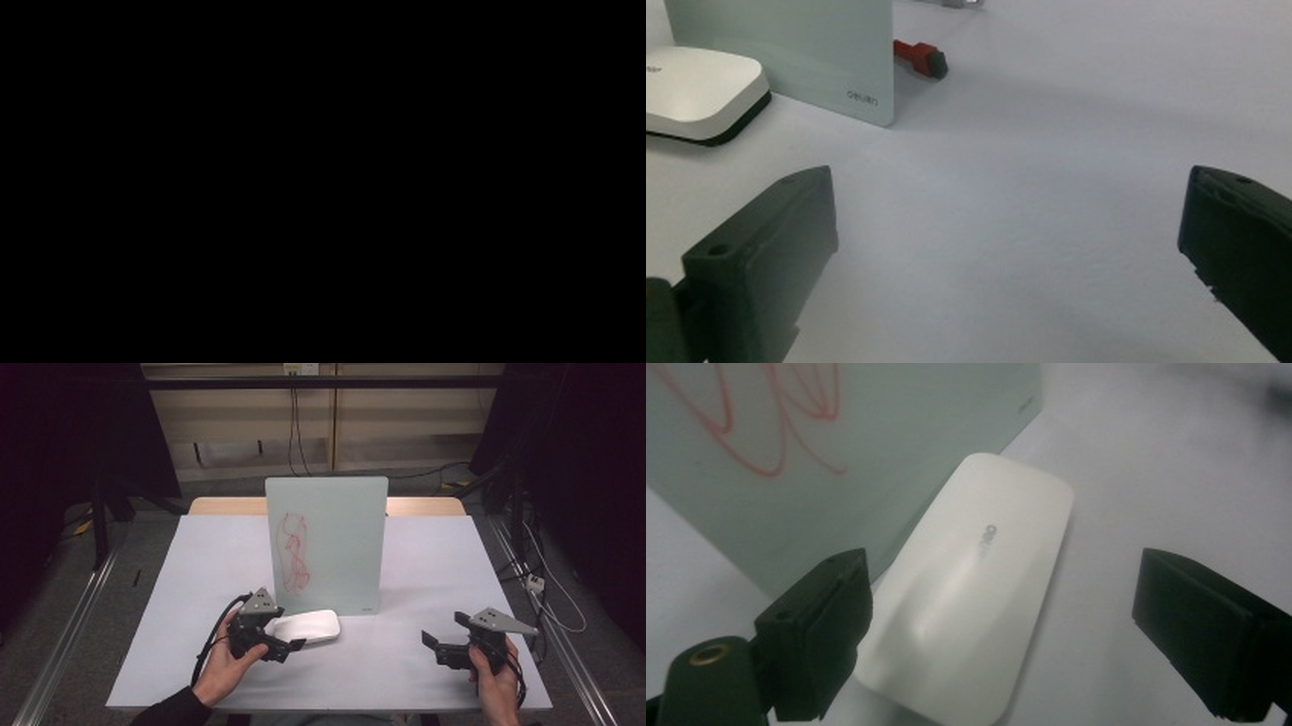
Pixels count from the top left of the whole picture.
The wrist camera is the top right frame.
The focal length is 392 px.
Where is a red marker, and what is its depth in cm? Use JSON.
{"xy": [919, 58], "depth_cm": 24.5}
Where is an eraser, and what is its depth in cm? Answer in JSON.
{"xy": [678, 89], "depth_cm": 22.2}
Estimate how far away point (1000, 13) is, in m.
0.299
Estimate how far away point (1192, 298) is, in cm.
13.5
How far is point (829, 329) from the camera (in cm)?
14.2
